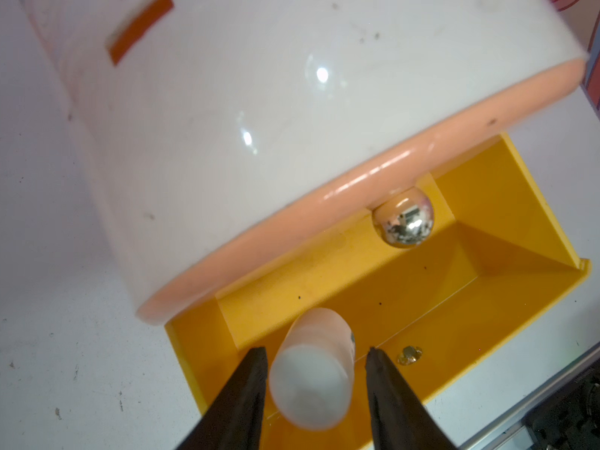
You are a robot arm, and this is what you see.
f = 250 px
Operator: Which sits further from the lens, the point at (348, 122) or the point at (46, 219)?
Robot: the point at (46, 219)
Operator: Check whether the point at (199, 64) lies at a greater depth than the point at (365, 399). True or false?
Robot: false
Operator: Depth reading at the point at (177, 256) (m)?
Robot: about 0.07 m
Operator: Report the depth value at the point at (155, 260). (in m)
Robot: about 0.07 m
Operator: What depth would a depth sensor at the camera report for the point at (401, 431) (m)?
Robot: about 0.06 m
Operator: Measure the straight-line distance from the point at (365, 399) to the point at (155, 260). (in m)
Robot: about 0.14 m
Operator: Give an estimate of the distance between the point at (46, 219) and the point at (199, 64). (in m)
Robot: about 0.33 m
